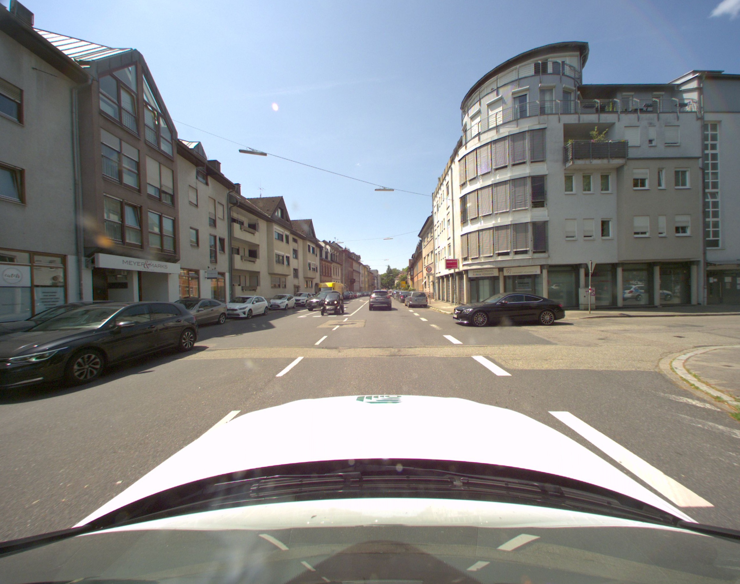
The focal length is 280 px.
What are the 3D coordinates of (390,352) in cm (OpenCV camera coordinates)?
(37, 151, 686)

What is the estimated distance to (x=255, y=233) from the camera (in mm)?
27354

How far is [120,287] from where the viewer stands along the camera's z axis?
14187mm

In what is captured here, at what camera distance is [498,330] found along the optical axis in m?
10.4

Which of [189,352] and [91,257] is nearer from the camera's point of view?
[189,352]

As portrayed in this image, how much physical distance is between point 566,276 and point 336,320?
579 inches

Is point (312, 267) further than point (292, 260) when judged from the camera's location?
Yes

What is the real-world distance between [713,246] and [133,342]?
30741 mm

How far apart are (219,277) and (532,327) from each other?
22.4 m

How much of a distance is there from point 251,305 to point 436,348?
14.6 metres

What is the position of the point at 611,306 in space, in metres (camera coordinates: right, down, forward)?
(14.40, 1.00, 16.90)

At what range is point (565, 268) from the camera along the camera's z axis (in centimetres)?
1751

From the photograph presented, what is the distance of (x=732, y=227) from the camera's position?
17.0 metres

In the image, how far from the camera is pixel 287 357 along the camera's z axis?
21.3ft

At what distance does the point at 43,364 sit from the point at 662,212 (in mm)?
26124

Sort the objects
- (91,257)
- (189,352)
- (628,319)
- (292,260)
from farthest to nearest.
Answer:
(292,260) → (628,319) → (91,257) → (189,352)

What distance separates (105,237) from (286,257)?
73.4 feet

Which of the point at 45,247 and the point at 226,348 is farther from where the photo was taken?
the point at 45,247

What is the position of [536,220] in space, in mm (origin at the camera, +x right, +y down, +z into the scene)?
(9746, -4148, 16704)

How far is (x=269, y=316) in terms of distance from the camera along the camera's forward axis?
18779mm

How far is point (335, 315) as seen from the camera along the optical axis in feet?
57.0

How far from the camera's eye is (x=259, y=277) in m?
29.1

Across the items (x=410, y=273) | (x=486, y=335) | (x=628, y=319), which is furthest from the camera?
(x=410, y=273)
